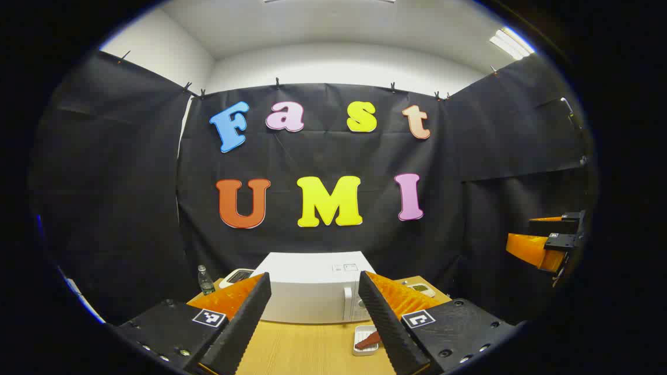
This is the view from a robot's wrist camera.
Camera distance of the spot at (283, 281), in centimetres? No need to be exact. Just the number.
46
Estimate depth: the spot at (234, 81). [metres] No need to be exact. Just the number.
0.99
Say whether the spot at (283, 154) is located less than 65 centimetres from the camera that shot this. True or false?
false
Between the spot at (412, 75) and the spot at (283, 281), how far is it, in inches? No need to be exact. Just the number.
65
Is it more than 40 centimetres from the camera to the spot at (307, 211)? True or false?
true
